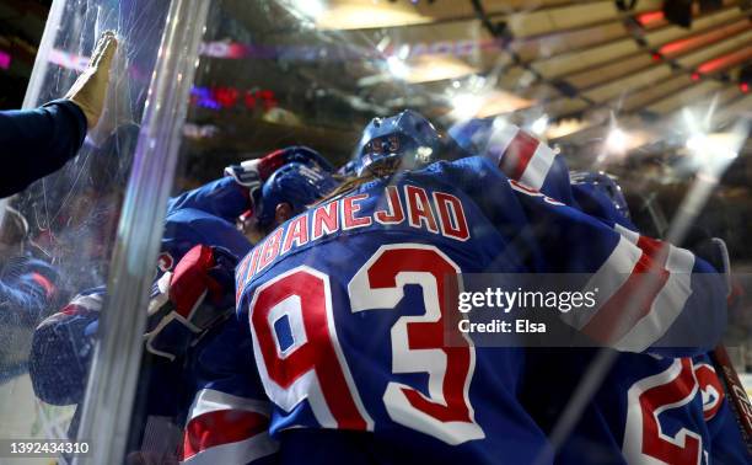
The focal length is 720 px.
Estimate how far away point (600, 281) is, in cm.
144.3
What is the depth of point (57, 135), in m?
1.512
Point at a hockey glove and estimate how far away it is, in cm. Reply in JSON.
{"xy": [191, 300], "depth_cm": 177.4}
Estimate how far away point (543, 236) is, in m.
1.551
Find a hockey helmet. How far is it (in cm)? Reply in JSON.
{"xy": [397, 142], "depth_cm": 180.7}
